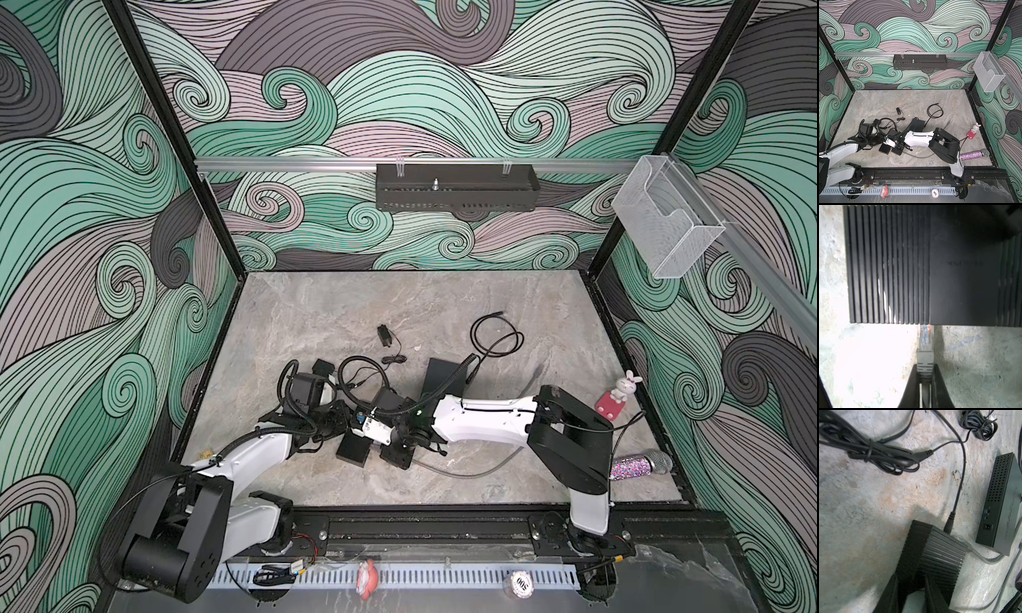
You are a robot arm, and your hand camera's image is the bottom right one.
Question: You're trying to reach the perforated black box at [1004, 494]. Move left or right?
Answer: From what I can see, right.

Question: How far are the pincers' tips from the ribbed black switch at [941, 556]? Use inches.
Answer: My estimate: 1.4 in.

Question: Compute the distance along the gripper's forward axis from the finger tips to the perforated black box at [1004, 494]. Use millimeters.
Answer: That'd be 119 mm.

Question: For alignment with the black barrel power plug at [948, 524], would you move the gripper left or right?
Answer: The answer is right.

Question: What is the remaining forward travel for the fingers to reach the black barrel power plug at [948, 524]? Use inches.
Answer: 1.6 in or so.

